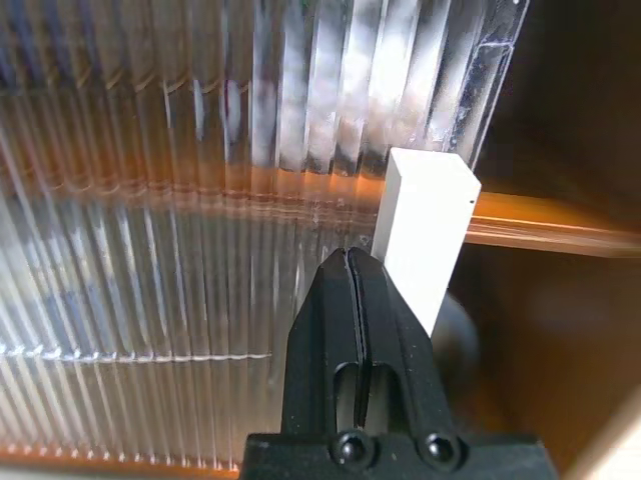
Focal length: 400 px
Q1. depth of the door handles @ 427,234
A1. About 9.7 centimeters.

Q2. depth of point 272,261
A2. About 14.8 centimeters.

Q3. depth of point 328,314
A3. About 7.8 centimeters.

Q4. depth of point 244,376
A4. About 19.1 centimeters.

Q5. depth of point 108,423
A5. About 22.9 centimeters.

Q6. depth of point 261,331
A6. About 16.7 centimeters.

